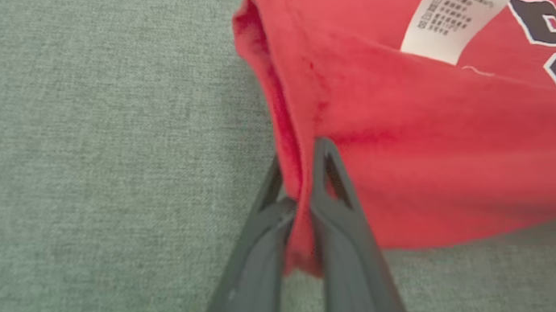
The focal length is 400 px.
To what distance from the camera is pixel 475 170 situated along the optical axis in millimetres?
141

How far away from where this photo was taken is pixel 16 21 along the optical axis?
0.16m

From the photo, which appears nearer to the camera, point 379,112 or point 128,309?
point 128,309

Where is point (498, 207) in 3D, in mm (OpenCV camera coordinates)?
(81, 19, 141)

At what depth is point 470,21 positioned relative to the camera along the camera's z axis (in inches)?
5.58

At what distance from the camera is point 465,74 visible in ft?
0.51

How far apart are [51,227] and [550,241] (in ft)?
0.57

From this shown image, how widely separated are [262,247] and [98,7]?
0.15 meters

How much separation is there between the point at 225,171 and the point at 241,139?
0.01 m

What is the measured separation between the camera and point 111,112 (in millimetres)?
145

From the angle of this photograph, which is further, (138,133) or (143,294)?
(138,133)

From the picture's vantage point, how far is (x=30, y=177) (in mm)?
130

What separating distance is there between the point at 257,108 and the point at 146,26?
63 mm

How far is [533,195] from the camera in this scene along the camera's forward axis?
14.1cm

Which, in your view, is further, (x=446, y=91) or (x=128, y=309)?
(x=446, y=91)

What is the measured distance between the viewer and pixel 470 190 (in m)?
0.14

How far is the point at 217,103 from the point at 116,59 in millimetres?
45

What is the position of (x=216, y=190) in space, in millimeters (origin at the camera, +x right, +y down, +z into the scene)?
(-21, 12, 136)

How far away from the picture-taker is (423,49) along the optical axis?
0.15 m

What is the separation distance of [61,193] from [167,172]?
0.03 meters

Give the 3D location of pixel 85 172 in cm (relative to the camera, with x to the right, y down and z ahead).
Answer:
(-6.4, 0.5, 13.3)
